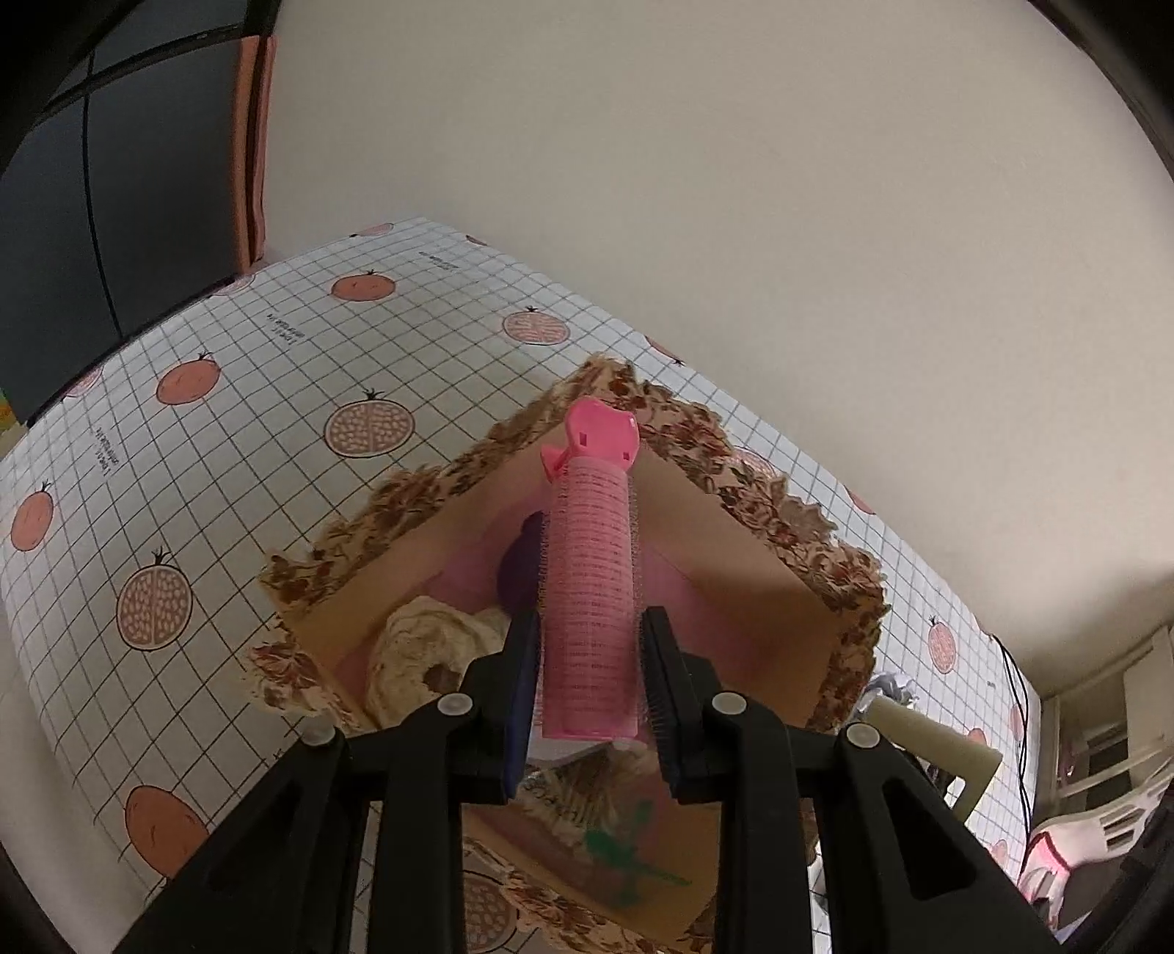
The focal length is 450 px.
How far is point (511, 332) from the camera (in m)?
0.432
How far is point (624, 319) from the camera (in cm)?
55.0
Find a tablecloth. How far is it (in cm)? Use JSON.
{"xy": [221, 441], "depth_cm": 26.5}
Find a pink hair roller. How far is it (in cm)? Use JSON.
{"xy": [589, 588], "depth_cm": 11.6}
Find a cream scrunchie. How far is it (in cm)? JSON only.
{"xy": [419, 654], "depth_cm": 22.2}
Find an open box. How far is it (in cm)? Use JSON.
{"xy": [771, 588], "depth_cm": 28.1}
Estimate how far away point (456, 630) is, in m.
0.225
